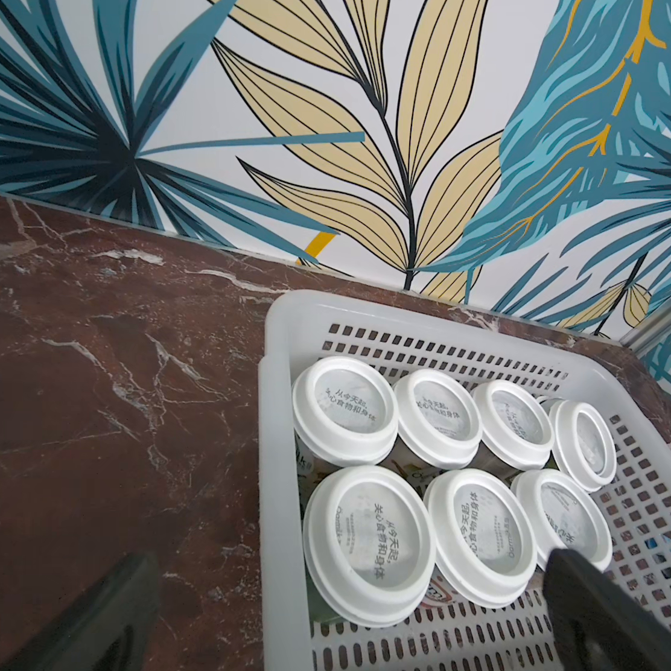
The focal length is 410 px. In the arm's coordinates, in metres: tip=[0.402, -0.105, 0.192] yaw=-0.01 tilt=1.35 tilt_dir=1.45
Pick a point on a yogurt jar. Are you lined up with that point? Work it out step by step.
Yogurt jar: pixel (369, 538)
Spot straight below the gripper: (257, 649)
Offset right in the image ≈ 0.058 m
Offset up in the image ≈ 0.057 m
Image right, in the arm's axes = (cos(yaw), sin(yaw)) = (cos(-0.01), sin(-0.01)) = (1.000, -0.010)
Image up, in the arm's axes = (-sin(yaw), cos(yaw)) = (0.010, 1.000)
Move = offset right * image right + offset up * image up = 0.058 * (1.000, -0.010) + 0.057 * (0.010, 1.000) = (0.059, 0.056) m
New position = tip + move = (0.402, -0.105) + (0.059, 0.056) = (0.461, -0.049) m
Distance to move = sqrt(0.059^2 + 0.056^2) = 0.081 m
Lined up (within 0.02 m)? 0.081 >= 0.02, so no
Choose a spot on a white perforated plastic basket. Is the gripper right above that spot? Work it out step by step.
White perforated plastic basket: pixel (461, 651)
Spot straight below the gripper: (257, 649)
Offset right in the image ≈ 0.163 m
Offset up in the image ≈ 0.036 m
Image right, in the arm's axes = (cos(yaw), sin(yaw)) = (cos(-0.01), sin(-0.01)) = (1.000, -0.010)
Image up, in the arm's axes = (-sin(yaw), cos(yaw)) = (0.010, 1.000)
Move = offset right * image right + offset up * image up = 0.163 * (1.000, -0.010) + 0.036 * (0.010, 1.000) = (0.163, 0.034) m
New position = tip + move = (0.402, -0.105) + (0.163, 0.034) = (0.565, -0.071) m
Distance to move = sqrt(0.163^2 + 0.034^2) = 0.167 m
Lined up (within 0.02 m)? 0.167 >= 0.02, so no
